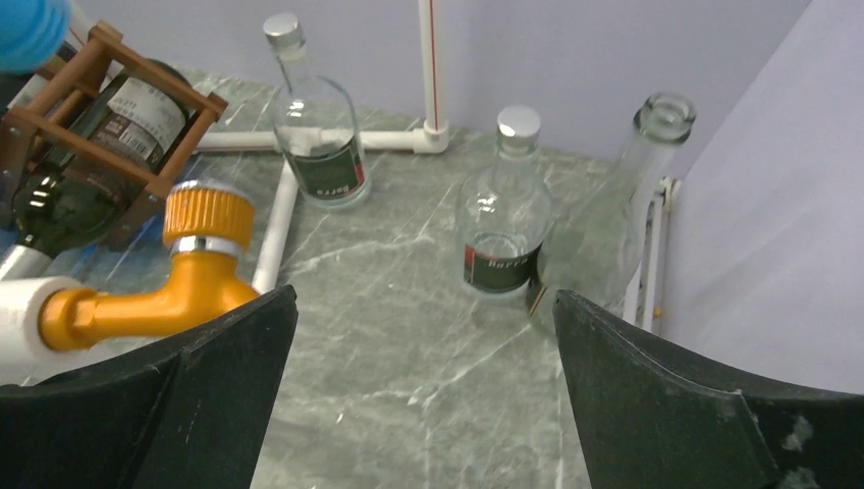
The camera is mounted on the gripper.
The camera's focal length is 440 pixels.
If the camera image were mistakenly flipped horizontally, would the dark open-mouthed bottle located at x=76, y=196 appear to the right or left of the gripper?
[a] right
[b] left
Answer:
[a]
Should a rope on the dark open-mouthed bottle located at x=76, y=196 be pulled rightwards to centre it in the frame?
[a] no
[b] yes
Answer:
[b]
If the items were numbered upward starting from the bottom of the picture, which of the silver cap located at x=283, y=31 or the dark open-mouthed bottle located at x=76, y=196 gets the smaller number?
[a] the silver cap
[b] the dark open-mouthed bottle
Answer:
[b]
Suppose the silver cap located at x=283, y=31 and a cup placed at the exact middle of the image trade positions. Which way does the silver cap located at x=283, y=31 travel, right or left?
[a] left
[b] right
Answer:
[b]
